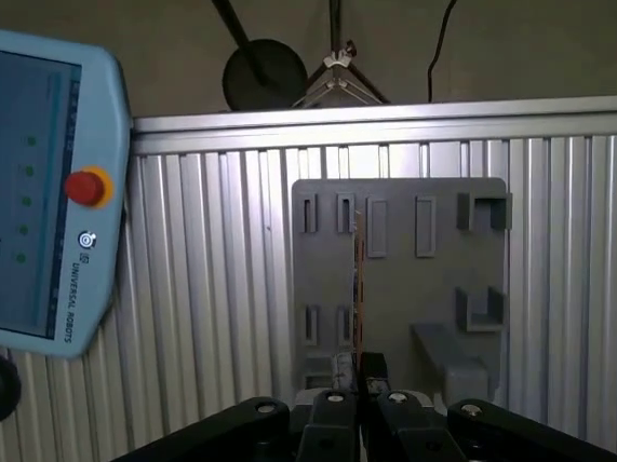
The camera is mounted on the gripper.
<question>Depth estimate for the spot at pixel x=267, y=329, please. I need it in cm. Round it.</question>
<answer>44</answer>
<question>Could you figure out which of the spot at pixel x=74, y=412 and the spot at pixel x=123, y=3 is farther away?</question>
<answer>spot at pixel x=123, y=3</answer>
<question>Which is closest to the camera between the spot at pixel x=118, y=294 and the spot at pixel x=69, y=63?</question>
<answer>spot at pixel x=69, y=63</answer>
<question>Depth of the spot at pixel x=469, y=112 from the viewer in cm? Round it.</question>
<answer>41</answer>
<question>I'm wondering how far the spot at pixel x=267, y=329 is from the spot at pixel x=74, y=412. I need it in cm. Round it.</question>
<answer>23</answer>
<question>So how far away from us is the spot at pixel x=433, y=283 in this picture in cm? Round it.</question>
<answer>41</answer>
